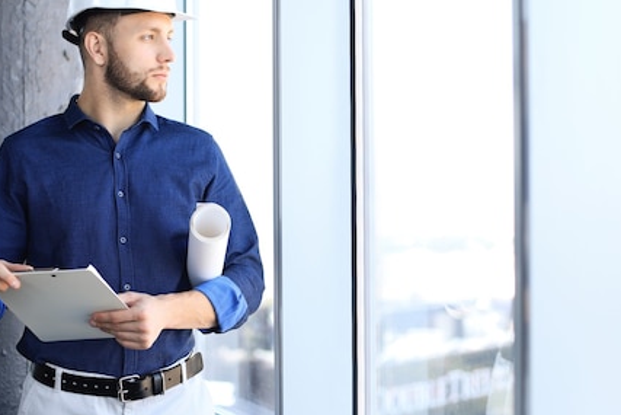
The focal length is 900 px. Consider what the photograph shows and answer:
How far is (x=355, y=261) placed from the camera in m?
2.59

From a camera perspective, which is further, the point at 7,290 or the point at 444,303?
the point at 444,303

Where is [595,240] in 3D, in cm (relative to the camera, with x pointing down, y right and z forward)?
(6, 48, 151)

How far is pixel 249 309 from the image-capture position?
6.55ft

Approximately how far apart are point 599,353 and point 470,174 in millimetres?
655

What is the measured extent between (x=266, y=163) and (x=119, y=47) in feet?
3.59

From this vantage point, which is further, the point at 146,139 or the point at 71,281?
the point at 146,139

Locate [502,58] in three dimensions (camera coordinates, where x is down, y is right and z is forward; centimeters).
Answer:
(-32, 42, 196)

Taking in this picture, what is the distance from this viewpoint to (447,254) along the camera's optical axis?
85.0 inches

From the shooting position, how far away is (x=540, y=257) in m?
1.51

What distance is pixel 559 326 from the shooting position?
1.51 m

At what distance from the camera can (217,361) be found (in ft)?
11.1

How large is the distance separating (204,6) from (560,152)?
2165 millimetres

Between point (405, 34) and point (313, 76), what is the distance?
0.31m

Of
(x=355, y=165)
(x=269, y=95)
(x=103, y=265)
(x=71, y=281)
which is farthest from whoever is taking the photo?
(x=269, y=95)

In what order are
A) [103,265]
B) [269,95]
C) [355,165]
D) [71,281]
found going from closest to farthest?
[71,281] → [103,265] → [355,165] → [269,95]

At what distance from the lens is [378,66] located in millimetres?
2540

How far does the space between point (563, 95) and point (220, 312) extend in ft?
2.71

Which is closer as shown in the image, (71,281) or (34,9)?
(71,281)

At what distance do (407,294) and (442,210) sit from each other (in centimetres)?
30

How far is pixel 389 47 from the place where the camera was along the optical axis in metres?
2.48

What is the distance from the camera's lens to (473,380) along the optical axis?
80.0 inches

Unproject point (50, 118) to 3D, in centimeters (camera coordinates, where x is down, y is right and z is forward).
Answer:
(-21, -60, 212)
